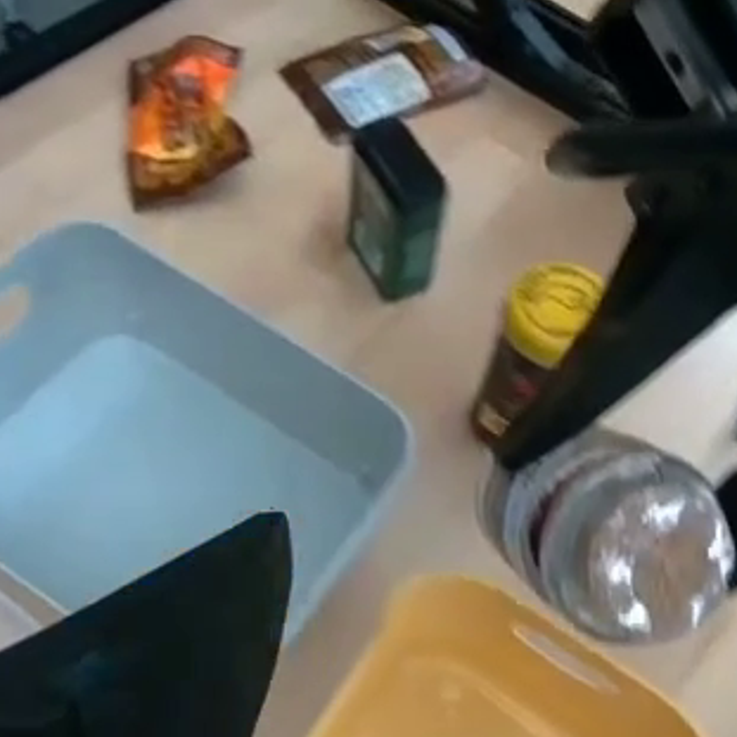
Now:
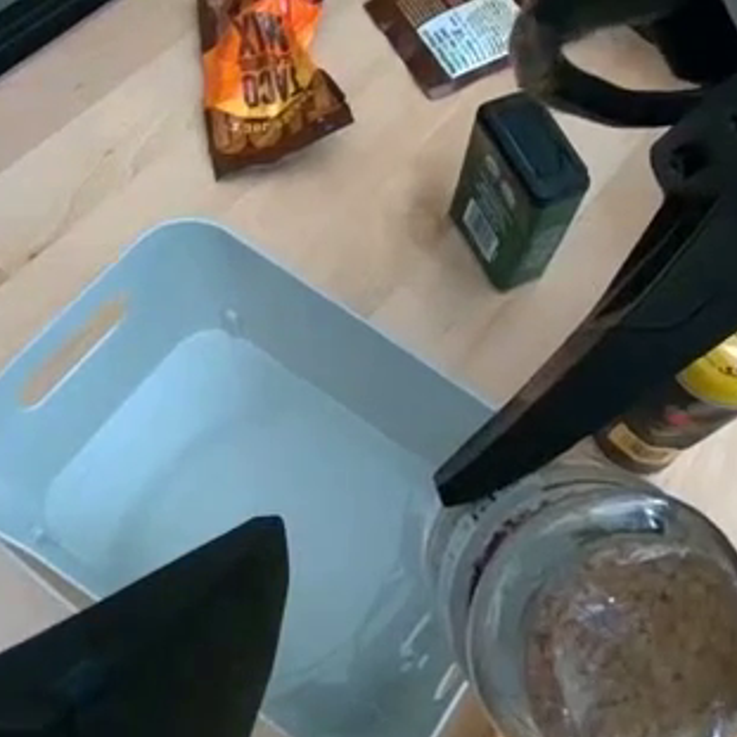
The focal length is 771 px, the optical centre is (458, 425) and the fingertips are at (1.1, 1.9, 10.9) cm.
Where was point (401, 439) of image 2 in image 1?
[290, 430]
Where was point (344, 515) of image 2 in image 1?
[234, 497]
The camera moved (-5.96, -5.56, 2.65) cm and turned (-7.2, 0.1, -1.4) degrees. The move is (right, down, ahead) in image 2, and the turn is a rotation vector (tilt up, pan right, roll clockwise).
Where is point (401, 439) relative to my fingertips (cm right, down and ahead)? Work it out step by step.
Match in image 1: (290, 430)
Lens distortion: small
Without the rotation = (290, 430) rotated by (7.2, -0.1, 1.4) degrees = (288, 328)
Disparity in x = 288 − 401 = -113 px
Pixels from centre = 288 − 458 = -170 px
Depth = (focal length × move right − pixels from centre × move ahead) / disparity = (771 × (-5.96) − (-170) × 2.65) / (-113) = (-4595.16 − (-450.5)) / (-113) = -4144.66 / (-113) = 36.7 cm
Right of the camera = (x − centre x) × depth / focal length = (401 − 458) × 36.7 / 771 = -2.7 cm
Down from the camera = (y − centre y) × depth / focal length = (439 − 425) × 36.7 / 771 = 0.7 cm
Offset = (right, down, depth) − fingertips = (-2.7, 0.7, 36.7) − (1.1, 1.9, 10.9) = (-3.8, -1.2, 25.8) cm
Between the fingers? no
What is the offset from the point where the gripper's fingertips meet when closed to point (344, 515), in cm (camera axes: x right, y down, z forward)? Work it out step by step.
Match in image 1: (234, 497)
Lens distortion: small
Without the rotation = (234, 497) rotated by (7.2, -0.1, 1.4) degrees = (233, 394)
Disparity in y = 394 − 515 = -121 px
Pixels from centre = 394 − 425 = -31 px
Depth = (focal length × move down − pixels from centre × move ahead) / disparity = (771 × (-5.56) − (-31) × 2.65) / (-121) = (-4286.76 − (-82.15)) / (-121) = -4204.61 / (-121) = 34.7 cm
Right of the camera = (x − centre x) × depth / focal length = (344 − 458) × 34.7 / 771 = -5.1 cm
Down from the camera = (y − centre y) × depth / focal length = (515 − 425) × 34.7 / 771 = 4.1 cm
Offset = (right, down, depth) − fingertips = (-5.1, 4.1, 34.7) − (1.1, 1.9, 10.9) = (-6.2, 2.2, 23.8) cm
Between the fingers? no
